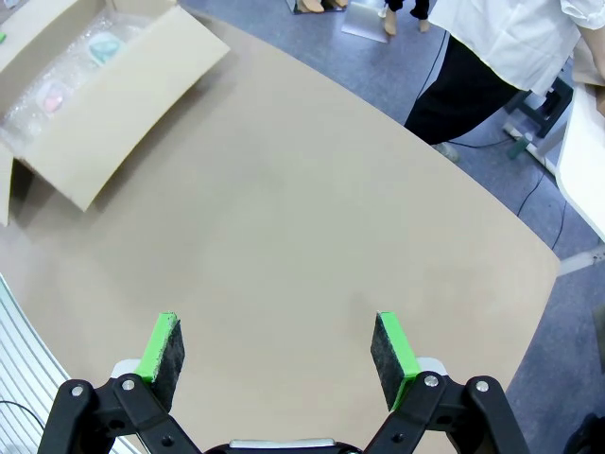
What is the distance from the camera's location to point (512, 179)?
1496 mm

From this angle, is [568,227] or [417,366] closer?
[417,366]

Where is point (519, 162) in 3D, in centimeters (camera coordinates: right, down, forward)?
(113.9, -37.6, 153.2)

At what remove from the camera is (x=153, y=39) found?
0.396m

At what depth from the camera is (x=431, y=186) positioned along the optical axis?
0.471 m

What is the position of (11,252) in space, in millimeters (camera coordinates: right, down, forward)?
(-460, 29, 402)

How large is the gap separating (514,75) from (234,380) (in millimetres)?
805

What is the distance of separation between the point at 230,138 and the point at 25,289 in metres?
0.388

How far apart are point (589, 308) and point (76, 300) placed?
6.650 ft

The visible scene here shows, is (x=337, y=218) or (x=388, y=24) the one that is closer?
(x=337, y=218)

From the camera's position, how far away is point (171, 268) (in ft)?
1.355

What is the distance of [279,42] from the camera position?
171.3 cm

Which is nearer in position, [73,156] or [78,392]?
[78,392]

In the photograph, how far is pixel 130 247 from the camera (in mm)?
417

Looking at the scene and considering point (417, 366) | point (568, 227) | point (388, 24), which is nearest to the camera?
point (417, 366)

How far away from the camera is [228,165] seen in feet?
1.478

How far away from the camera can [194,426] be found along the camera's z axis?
1.166 feet

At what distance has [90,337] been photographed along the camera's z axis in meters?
0.377

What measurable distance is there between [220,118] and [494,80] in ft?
2.153

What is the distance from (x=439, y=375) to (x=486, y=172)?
1.673 metres

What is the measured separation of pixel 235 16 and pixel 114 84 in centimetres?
180.4

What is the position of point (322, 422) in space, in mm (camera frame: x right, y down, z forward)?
(24, 225, 367)

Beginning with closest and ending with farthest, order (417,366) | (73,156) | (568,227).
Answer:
1. (417,366)
2. (73,156)
3. (568,227)
